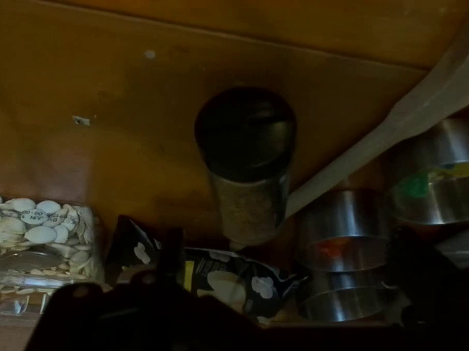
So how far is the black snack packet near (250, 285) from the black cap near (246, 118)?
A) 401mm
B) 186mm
B)
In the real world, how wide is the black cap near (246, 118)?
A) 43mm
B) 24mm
A)
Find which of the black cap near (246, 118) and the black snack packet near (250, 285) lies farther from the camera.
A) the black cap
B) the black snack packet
B)
